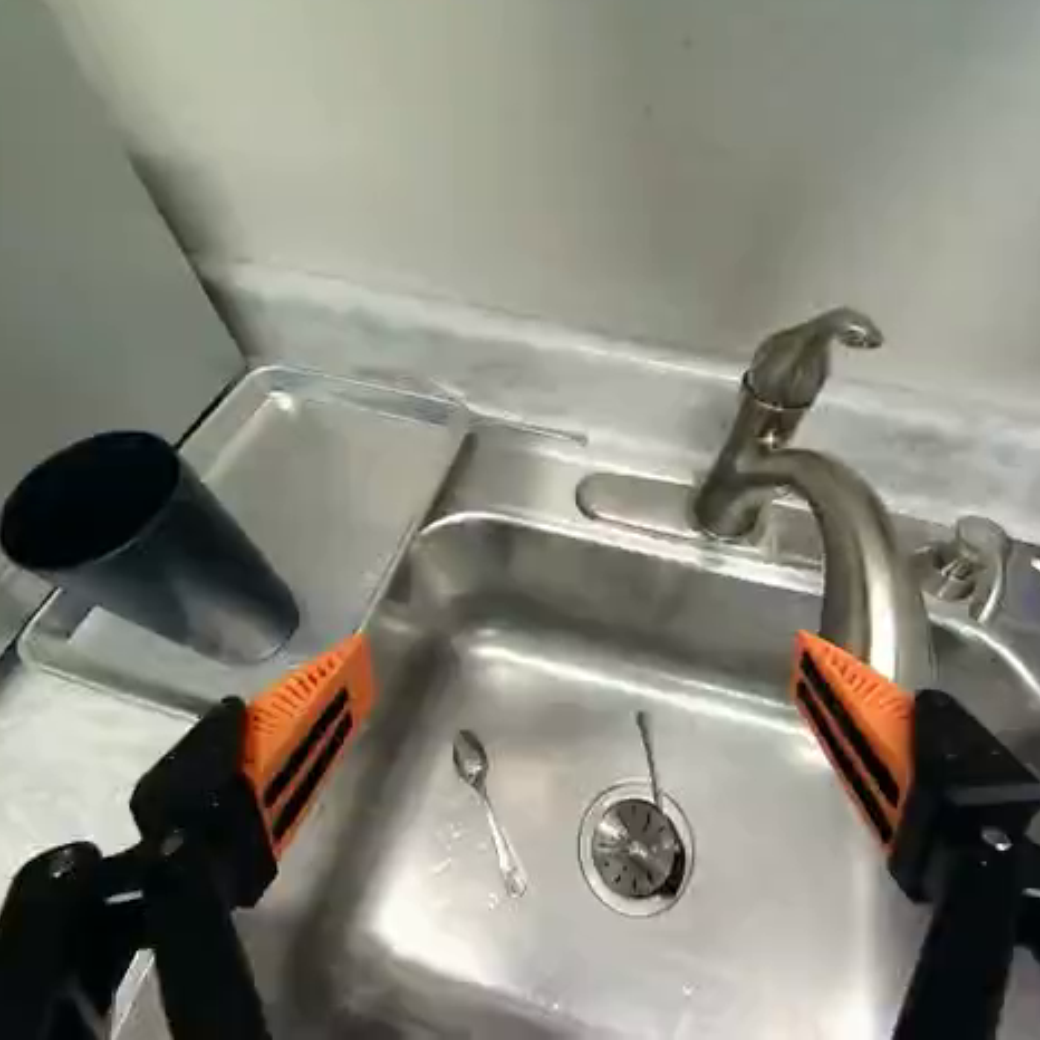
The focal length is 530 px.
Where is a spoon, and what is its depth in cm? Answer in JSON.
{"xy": [469, 755], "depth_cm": 55.6}
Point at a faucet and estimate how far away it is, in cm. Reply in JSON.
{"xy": [860, 559], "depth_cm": 22.9}
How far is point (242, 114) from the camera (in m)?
0.393
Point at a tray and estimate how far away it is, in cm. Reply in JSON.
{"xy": [347, 472], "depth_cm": 49.9}
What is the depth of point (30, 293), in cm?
32.7
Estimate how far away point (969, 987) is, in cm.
8.0
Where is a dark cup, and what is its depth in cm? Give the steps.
Location: (168, 554)
Edges: (123, 616), (198, 478)
Apparent size = sqrt((198 - 123)^2 + (616 - 478)^2) = 157 px
Actual size ≈ 9.0 cm
Depth = focal length * actual size / apparent size = 530 * 9.0 / 157 = 30.4 cm
